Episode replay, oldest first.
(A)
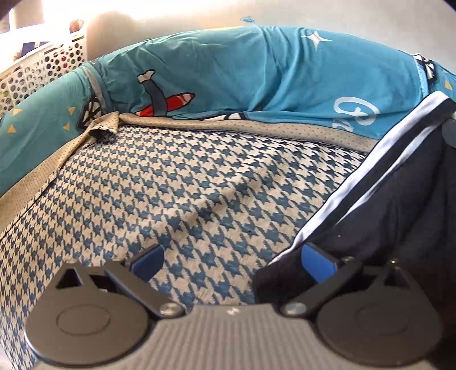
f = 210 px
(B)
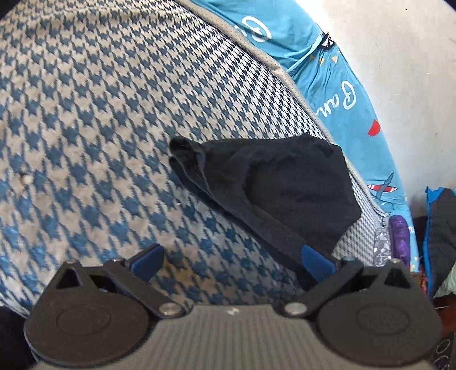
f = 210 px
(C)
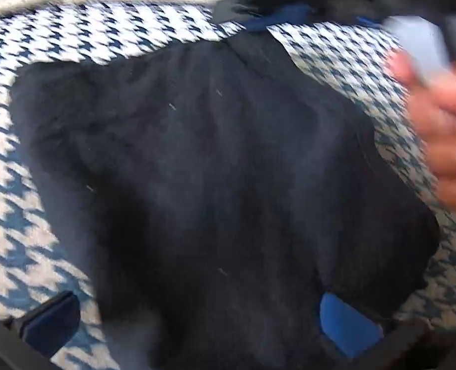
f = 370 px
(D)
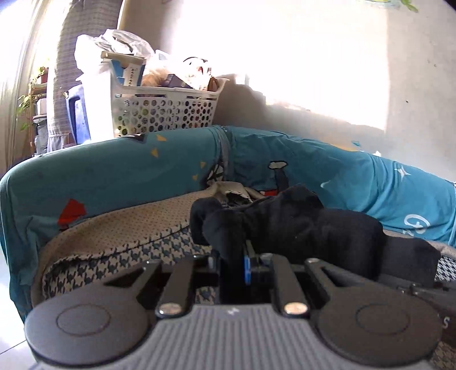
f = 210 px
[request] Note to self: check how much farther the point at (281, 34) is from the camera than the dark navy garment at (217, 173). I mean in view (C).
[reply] 16.9cm.
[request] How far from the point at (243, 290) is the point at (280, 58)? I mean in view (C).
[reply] 15.9cm.
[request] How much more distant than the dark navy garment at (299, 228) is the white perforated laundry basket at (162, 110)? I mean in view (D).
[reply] 28.5cm.
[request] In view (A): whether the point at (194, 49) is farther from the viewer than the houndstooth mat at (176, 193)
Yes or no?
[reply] Yes.
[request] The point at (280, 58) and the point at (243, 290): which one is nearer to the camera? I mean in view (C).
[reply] The point at (243, 290).
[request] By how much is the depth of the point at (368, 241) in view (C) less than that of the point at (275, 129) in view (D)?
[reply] 44.5cm.
